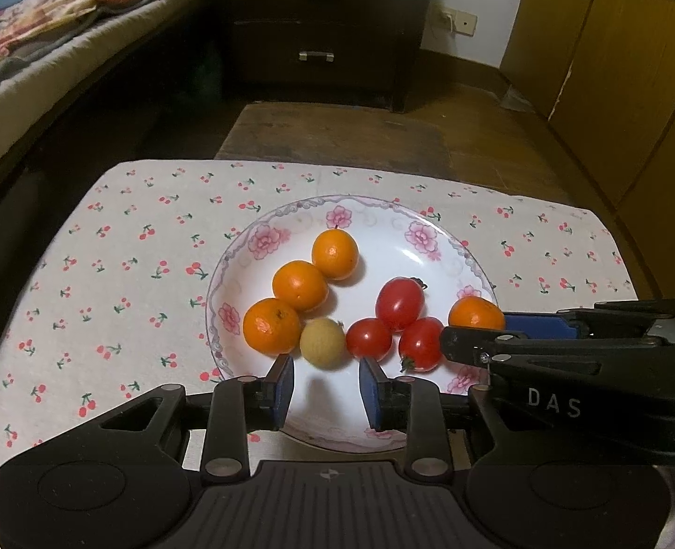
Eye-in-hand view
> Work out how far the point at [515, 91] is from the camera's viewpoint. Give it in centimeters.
107.3 cm.
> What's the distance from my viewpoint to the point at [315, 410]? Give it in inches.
7.5 in.
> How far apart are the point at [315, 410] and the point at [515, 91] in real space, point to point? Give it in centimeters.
135.9 cm.
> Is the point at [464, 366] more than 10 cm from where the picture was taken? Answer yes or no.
Yes.
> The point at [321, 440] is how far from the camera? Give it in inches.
6.3 in.
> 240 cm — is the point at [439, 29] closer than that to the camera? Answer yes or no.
Yes.
